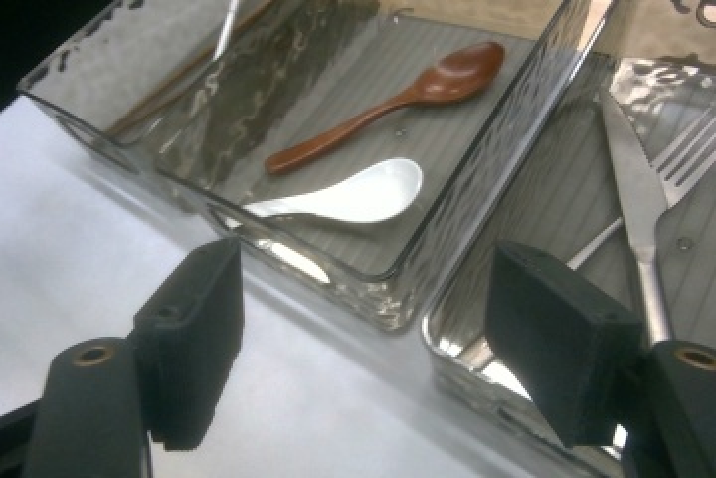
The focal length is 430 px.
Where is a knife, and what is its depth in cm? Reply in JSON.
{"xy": [643, 204], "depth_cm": 23.3}
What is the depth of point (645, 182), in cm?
23.9
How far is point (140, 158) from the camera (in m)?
0.262
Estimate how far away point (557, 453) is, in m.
0.179
